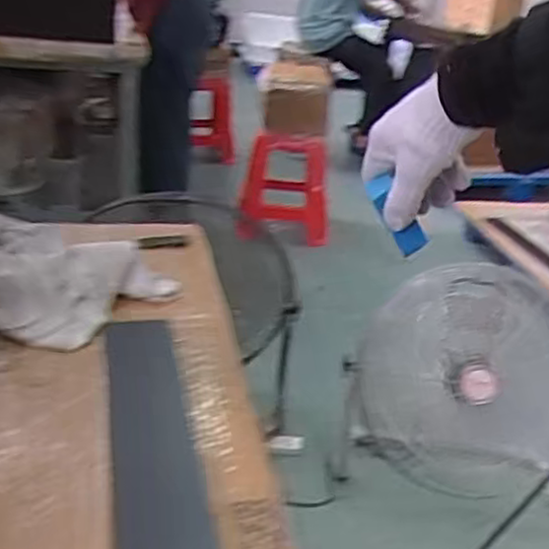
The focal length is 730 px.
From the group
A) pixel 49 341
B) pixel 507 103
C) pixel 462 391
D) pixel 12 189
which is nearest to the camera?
pixel 507 103

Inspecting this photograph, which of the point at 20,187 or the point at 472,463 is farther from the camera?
the point at 20,187

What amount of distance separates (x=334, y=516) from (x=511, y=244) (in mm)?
1419

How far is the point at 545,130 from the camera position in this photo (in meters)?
0.428

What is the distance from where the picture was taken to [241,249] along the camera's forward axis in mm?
1637

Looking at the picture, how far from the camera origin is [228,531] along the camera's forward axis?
18.00 inches

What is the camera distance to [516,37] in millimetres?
443

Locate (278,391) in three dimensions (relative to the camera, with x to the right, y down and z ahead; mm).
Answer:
(10, 293, 1833)

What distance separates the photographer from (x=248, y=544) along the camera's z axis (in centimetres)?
45.0

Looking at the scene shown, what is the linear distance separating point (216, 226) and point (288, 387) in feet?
1.528

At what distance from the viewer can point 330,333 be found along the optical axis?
212.1 centimetres

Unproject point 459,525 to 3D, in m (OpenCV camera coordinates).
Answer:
(0.375, 0.508, 1.489)

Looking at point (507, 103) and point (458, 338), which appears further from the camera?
point (458, 338)

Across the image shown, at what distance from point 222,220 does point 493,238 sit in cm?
141.3

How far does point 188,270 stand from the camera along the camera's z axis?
78.0 centimetres

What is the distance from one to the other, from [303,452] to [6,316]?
3.578 feet

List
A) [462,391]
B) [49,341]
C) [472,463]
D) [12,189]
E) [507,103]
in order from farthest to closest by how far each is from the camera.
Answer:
[12,189] → [472,463] → [462,391] → [49,341] → [507,103]

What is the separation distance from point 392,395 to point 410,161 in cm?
112.3

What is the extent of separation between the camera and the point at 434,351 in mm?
1550

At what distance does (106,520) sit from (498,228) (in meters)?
2.385

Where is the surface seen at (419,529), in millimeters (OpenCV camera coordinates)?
(290, 510, 1473)

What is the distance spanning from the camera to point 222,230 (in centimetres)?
159.6

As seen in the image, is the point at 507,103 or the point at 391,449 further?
the point at 391,449
